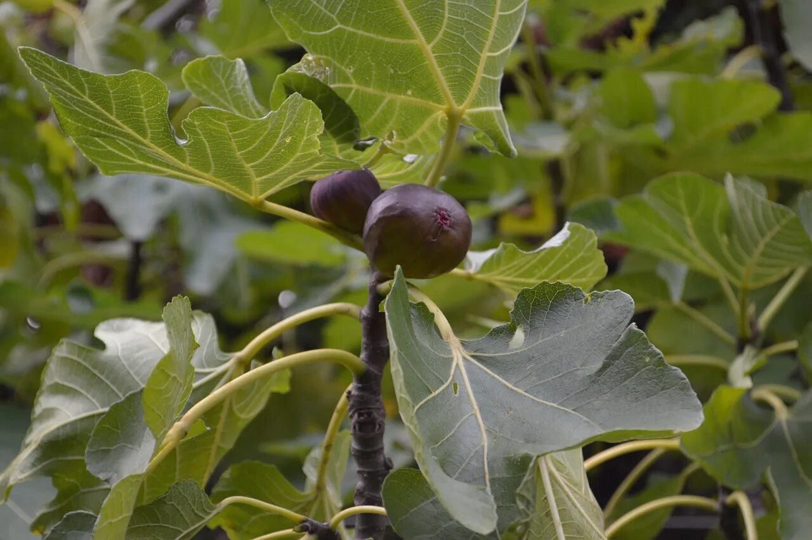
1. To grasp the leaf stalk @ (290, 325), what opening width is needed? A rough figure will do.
5 mm.
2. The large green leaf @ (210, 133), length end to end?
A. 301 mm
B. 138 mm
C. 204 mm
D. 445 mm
B
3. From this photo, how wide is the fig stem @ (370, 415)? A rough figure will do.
15 mm.
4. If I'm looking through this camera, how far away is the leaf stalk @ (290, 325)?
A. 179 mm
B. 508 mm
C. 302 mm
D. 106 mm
B
